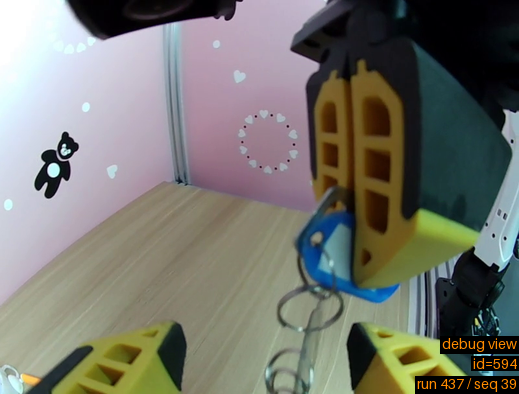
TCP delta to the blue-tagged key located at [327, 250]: right: 1.5 cm; up: 3.9 cm; forward: 0.2 cm
